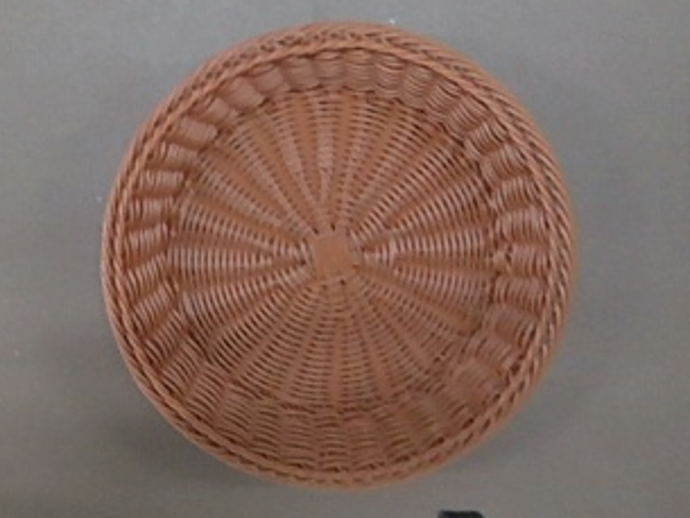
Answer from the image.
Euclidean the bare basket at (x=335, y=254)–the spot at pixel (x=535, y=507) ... 23.2 cm
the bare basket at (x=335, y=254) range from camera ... 58.9 cm
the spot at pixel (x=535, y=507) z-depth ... 63.8 cm
